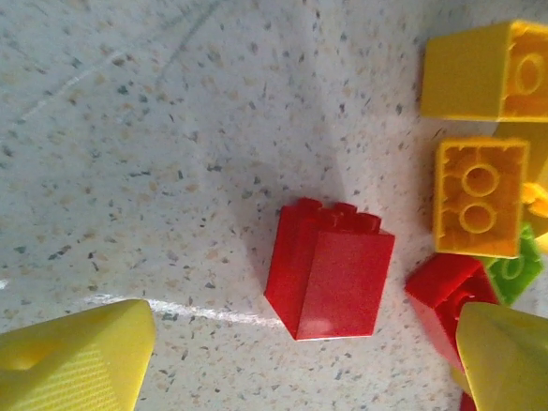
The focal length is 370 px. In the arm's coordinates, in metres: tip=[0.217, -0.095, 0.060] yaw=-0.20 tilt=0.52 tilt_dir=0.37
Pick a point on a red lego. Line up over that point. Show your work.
Red lego: at (332, 253)
Where the gripper would land: (246, 251)
Gap right in the image: about 0.020 m
Gap up in the image: about 0.007 m
Image right, in the arm's axes = (cos(yaw), sin(yaw)) = (cos(-0.20), sin(-0.20)) = (0.980, -0.199)
Image up, in the arm's axes = (-sin(yaw), cos(yaw)) = (0.199, 0.980)
Move = gap right * image right + gap up * image up = 0.020 * (0.980, -0.199) + 0.007 * (0.199, 0.980) = (0.021, 0.003) m
New position = tip + move = (0.217, -0.095) + (0.021, 0.003) = (0.238, -0.092) m
Distance to move = sqrt(0.021^2 + 0.003^2) = 0.021 m
Lined up before the move (within 0.02 m)? 0.021 >= 0.02, so no
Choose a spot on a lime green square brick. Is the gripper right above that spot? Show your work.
Lime green square brick: at (510, 275)
Where the gripper would land: (246, 251)
Gap right in the image: about 0.125 m
Gap up in the image: about -0.026 m
Image right, in the arm's axes = (cos(yaw), sin(yaw)) = (cos(-0.20), sin(-0.20)) = (0.980, -0.199)
Image up, in the arm's axes = (-sin(yaw), cos(yaw)) = (0.199, 0.980)
Move = gap right * image right + gap up * image up = 0.125 * (0.980, -0.199) + (-0.026) * (0.199, 0.980) = (0.117, -0.050) m
New position = tip + move = (0.217, -0.095) + (0.117, -0.050) = (0.334, -0.145) m
Distance to move = sqrt(0.117^2 + (-0.050)^2) = 0.127 m
Lined up (within 0.02 m)? 0.127 >= 0.02, so no
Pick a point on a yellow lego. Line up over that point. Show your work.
Yellow lego: at (498, 72)
Where the gripper would land: (246, 251)
Gap right in the image: about 0.076 m
Gap up in the image: about 0.064 m
Image right, in the arm's axes = (cos(yaw), sin(yaw)) = (cos(-0.20), sin(-0.20)) = (0.980, -0.199)
Image up, in the arm's axes = (-sin(yaw), cos(yaw)) = (0.199, 0.980)
Move = gap right * image right + gap up * image up = 0.076 * (0.980, -0.199) + 0.064 * (0.199, 0.980) = (0.087, 0.048) m
New position = tip + move = (0.217, -0.095) + (0.087, 0.048) = (0.304, -0.047) m
Distance to move = sqrt(0.087^2 + 0.048^2) = 0.099 m
Lined up before the move (within 0.02 m)? 0.099 >= 0.02, so no
